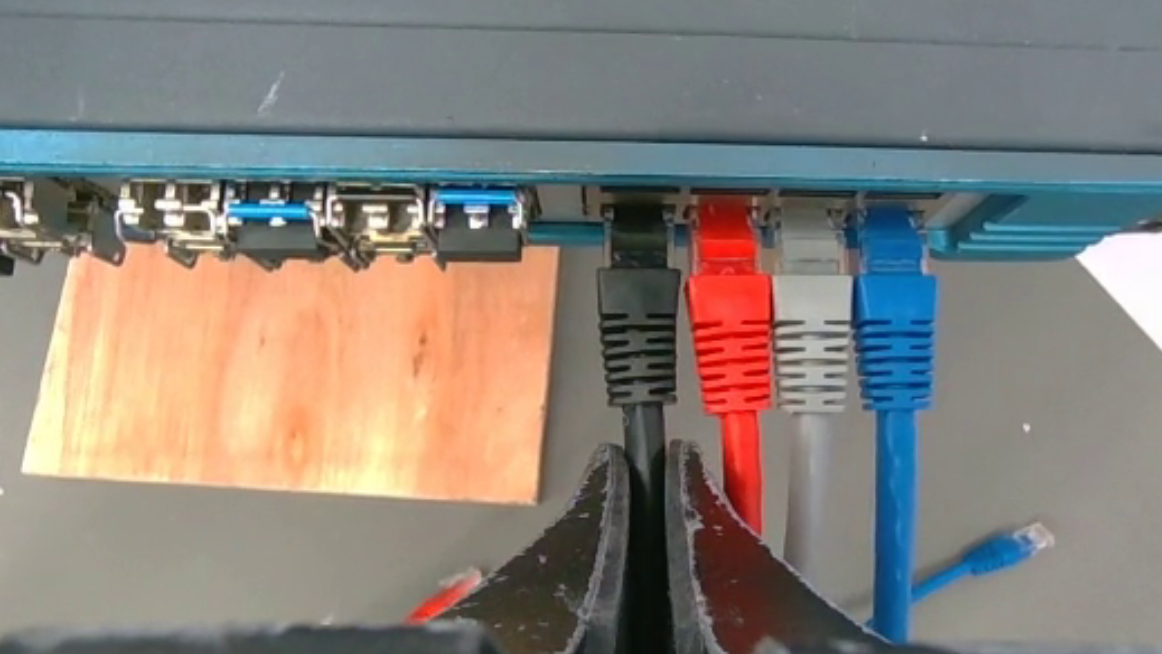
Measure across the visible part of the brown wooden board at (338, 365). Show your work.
Physical span ~ 22.3 cm
Edge pixels: (49, 350), (548, 376)
Span in pixels = sqrt((548 - 49)**2 + (376 - 350)**2) = 500 px
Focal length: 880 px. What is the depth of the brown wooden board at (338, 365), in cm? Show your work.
Depth = focal length * physical span / span in pixels = 880 * 22.3 / 500 = 39.2 cm
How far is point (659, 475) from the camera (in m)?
0.135
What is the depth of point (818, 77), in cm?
12.7
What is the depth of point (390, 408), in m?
0.398
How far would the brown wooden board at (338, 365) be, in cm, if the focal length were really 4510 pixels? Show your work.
Depth = focal length * physical span / span in pixels = 4510 * 22.3 / 500 = 201.1 cm
